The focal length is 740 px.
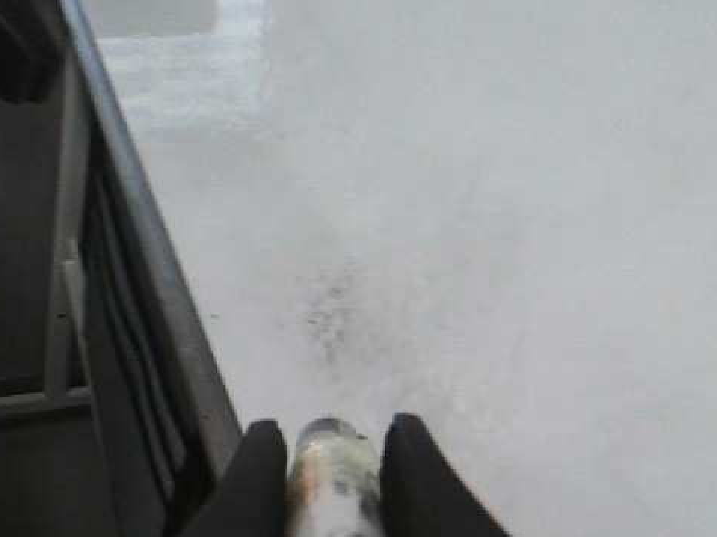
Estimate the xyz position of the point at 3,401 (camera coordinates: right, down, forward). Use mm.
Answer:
(-611, 230, 1254)

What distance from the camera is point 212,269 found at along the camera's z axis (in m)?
0.41

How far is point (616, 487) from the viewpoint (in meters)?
0.26

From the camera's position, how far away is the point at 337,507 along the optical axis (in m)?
0.09

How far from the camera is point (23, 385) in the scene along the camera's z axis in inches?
49.60

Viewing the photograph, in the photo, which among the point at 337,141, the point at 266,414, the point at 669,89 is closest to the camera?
the point at 669,89

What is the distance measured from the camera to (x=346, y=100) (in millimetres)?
428

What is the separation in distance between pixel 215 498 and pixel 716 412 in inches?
8.51

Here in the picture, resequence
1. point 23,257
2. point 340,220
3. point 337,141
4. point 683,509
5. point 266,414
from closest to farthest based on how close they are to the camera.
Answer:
point 683,509 < point 266,414 < point 340,220 < point 337,141 < point 23,257

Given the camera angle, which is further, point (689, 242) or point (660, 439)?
point (689, 242)

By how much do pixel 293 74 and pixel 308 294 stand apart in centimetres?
16.6

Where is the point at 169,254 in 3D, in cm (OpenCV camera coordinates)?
(-11.3, -0.9, 43.8)

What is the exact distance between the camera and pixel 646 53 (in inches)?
13.03

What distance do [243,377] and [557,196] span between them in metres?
0.17

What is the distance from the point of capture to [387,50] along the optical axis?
0.43m

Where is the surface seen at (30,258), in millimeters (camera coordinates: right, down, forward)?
(-499, -15, 1109)

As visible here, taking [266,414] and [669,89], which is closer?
[669,89]

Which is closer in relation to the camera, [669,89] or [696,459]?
[696,459]

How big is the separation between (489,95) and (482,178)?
49 millimetres

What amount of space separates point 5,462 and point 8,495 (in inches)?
2.62

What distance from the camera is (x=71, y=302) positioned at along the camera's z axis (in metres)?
1.07

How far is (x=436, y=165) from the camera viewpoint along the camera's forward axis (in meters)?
0.37

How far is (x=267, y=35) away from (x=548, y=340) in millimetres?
311
